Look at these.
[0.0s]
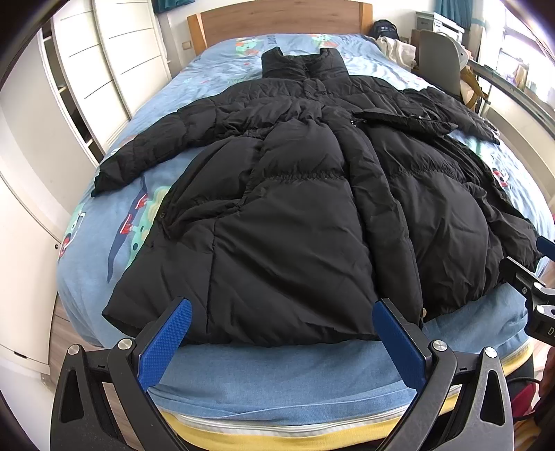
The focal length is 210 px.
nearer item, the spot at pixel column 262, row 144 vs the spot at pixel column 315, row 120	The spot at pixel column 262, row 144.
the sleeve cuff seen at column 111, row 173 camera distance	34.1cm.
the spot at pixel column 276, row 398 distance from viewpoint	16.3cm.
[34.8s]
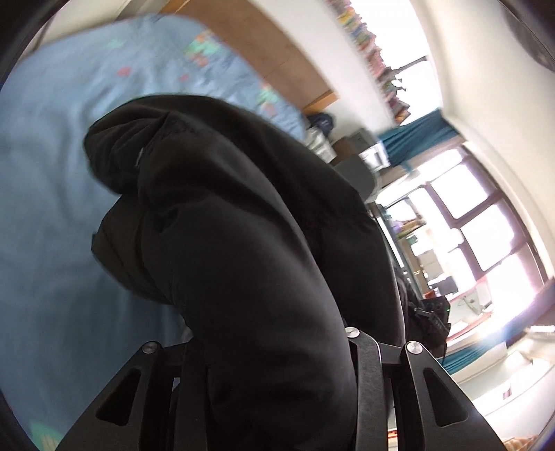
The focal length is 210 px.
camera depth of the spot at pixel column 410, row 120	178.8cm.
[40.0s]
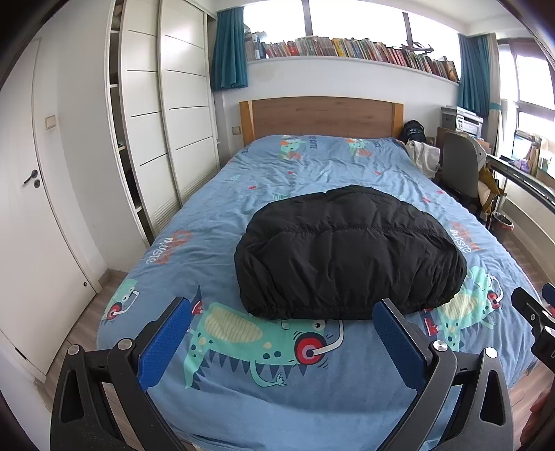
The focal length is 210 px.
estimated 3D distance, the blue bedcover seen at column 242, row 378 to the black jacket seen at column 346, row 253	30.6cm.
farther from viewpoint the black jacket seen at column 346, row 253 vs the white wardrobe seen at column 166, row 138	The white wardrobe.
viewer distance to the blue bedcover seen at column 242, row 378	32.7cm.
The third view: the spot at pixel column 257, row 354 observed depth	36.1cm.
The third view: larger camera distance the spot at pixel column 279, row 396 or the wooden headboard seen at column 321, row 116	The wooden headboard seen at column 321, row 116.
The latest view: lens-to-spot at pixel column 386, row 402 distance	25.8cm.
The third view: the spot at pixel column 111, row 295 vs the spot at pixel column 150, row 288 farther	The spot at pixel column 111, row 295.
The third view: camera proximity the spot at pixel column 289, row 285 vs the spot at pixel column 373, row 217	The spot at pixel column 289, row 285.
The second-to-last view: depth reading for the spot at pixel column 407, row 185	202.0cm.
